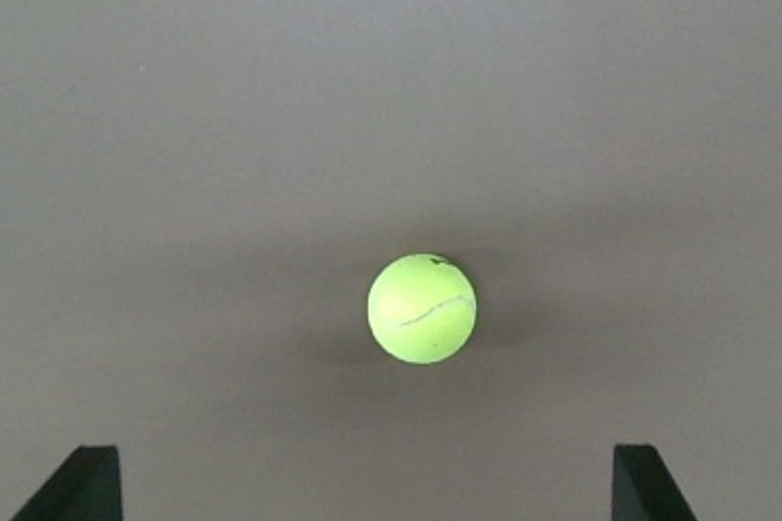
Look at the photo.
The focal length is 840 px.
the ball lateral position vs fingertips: Right 0.009 m
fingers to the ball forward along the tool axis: 0.358 m
